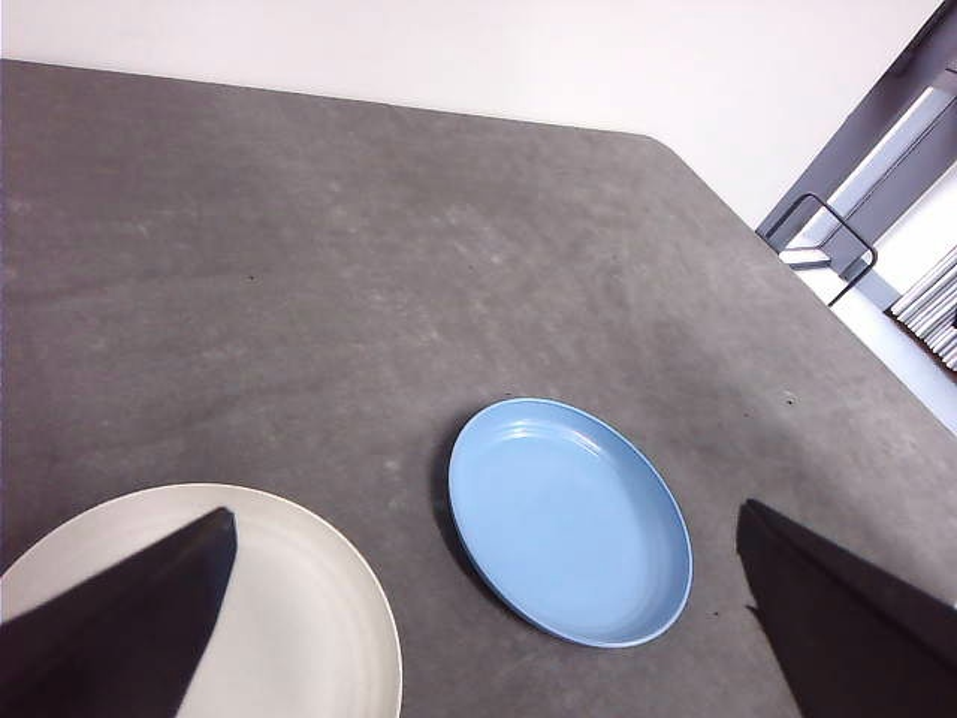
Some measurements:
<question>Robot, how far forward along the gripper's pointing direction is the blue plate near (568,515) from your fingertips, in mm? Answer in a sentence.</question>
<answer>The along-axis distance from the fingertips to the blue plate near (568,515) works out to 337 millimetres.</answer>
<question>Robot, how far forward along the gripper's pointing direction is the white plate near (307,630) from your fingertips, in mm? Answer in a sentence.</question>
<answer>The along-axis distance from the fingertips to the white plate near (307,630) works out to 201 millimetres.</answer>
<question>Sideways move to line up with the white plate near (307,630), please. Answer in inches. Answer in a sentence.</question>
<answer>The TCP must translate sideways to align with the white plate near (307,630), by 4.1 inches to the left.</answer>
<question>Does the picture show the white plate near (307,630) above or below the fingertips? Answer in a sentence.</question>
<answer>The white plate near (307,630) appears below the fingertips in the picture.</answer>
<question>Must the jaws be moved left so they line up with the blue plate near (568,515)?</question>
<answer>No.</answer>
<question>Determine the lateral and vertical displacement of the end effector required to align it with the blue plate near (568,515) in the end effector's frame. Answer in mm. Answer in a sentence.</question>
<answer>The sideways and vertical offset from the gripper's axis to the blue plate near (568,515) is 59 millimetres to the right and 221 millimetres down.</answer>
